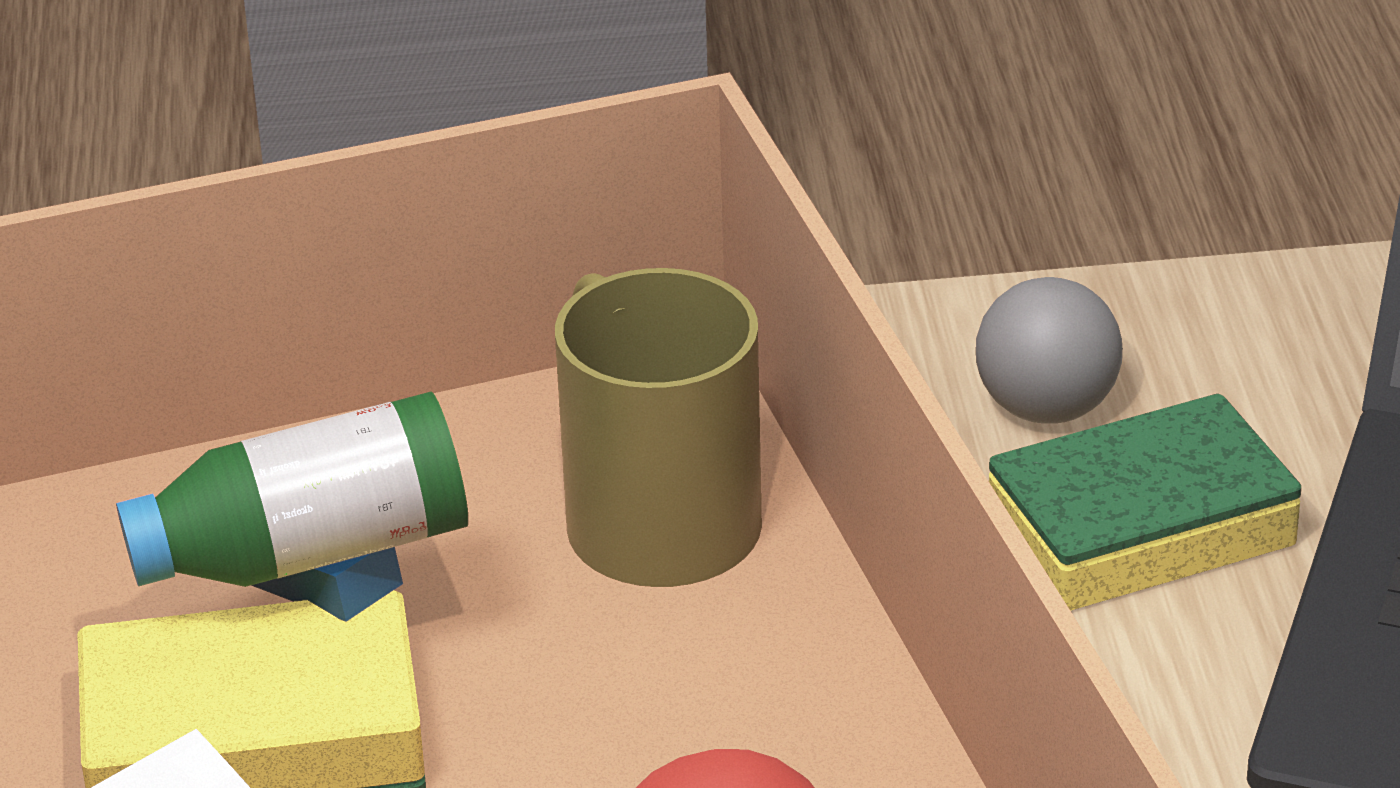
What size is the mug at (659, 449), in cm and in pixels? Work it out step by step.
Actual size ~ 11.7 cm
Edges: (654, 268), (663, 586)
Size in pixels = sqrt((663 - 654)**2 + (586 - 268)**2) = 318 px
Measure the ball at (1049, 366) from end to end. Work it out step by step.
Actual size ~ 5.6 cm
Edges: (1049, 277), (1049, 423)
Size in pixels = 423 - 277 = 146 px
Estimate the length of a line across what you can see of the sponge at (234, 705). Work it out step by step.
Actual size ~ 11.5 cm
Edges: (80, 720), (415, 688)
Size in pixels = sqrt((415 - 80)**2 + (720 - 688)**2) = 337 px
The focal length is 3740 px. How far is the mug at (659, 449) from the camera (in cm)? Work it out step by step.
Depth = focal length * actual size / size in pixels = 3740 * 11.7 / 318 = 137.6 cm
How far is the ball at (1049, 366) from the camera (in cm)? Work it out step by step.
Depth = focal length * actual size / size in pixels = 3740 * 5.6 / 146 = 143.5 cm
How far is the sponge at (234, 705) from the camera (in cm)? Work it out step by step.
Depth = focal length * actual size / size in pixels = 3740 * 11.5 / 337 = 127.6 cm
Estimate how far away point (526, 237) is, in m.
1.448
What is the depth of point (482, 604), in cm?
137.4
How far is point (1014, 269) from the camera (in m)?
2.656
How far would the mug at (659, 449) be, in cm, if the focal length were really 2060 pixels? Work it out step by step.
Depth = focal length * actual size / size in pixels = 2060 * 11.7 / 318 = 75.8 cm
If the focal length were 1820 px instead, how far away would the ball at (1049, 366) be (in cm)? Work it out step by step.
Depth = focal length * actual size / size in pixels = 1820 * 5.6 / 146 = 69.8 cm
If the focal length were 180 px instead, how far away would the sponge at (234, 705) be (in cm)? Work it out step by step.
Depth = focal length * actual size / size in pixels = 180 * 11.5 / 337 = 6.1 cm
